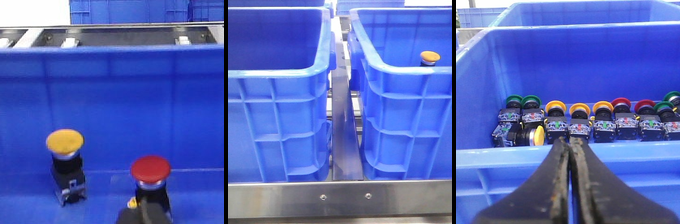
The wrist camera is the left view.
open gripper how much for the yellow button at pixel (65, 143)? Round it. Write numbers in words.
four centimetres
I'd like the distance from the camera to the blue box at pixel (121, 64). Round it. Write numbers in words.
forty-three centimetres
What's the range from the camera to the yellow button at pixel (65, 143)? Round it. Write numbers in words.
forty-one centimetres
Distance between the red button at pixel (149, 171) and the yellow button at pixel (65, 143) please
Round it. Write numbers in words.
ten centimetres
